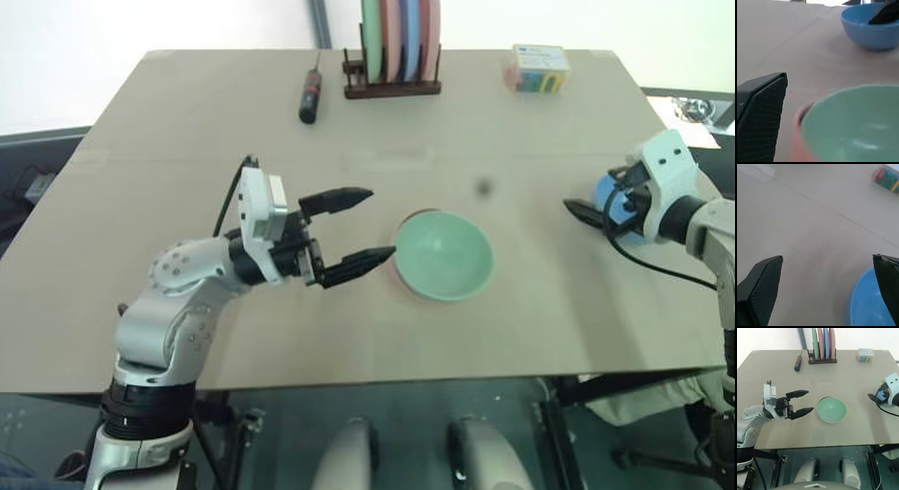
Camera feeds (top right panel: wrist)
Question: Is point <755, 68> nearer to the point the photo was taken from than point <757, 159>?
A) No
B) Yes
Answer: A

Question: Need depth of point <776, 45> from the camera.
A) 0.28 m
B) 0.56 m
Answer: B

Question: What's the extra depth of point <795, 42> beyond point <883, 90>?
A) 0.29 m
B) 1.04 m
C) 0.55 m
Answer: A

